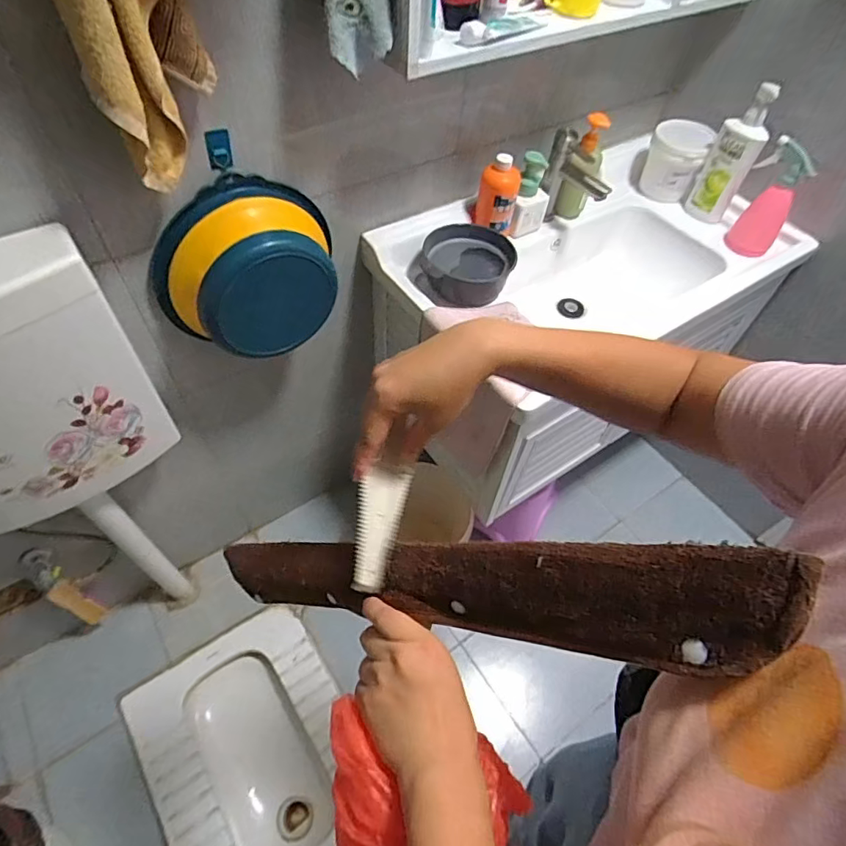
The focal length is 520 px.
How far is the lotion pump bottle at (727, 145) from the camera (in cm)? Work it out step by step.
Edges: (775, 83), (695, 218)
Physical span: about 31.5 cm
Span in pixels = sqrt((775 - 695)^2 + (218 - 83)^2) = 157 px
Distance from the camera = focal length * physical span / span in pixels = 520 * 31.5 / 157 = 104.3 cm
